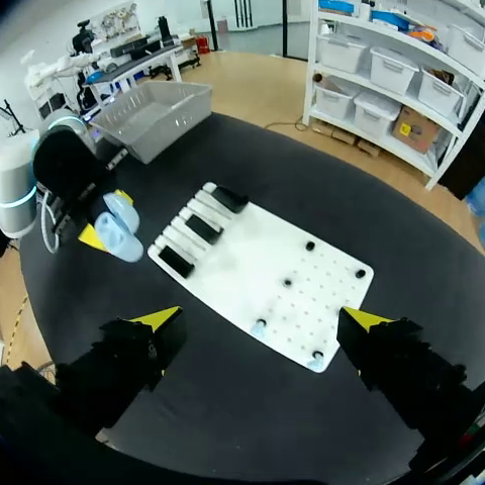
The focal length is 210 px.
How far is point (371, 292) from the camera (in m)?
0.263
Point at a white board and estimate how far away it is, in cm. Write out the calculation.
Pixel: (257, 277)
Opposite edges: (230, 322), (285, 221)
Size in the image = √((285 - 230)² + (322 - 221)²) = 115 px
Physical size ≈ 15.7 cm
Depth = focal length × physical size / size in the image = 210 × 15.7 / 115 = 28.7 cm
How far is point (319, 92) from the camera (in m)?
1.294
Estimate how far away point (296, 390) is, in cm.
21.1
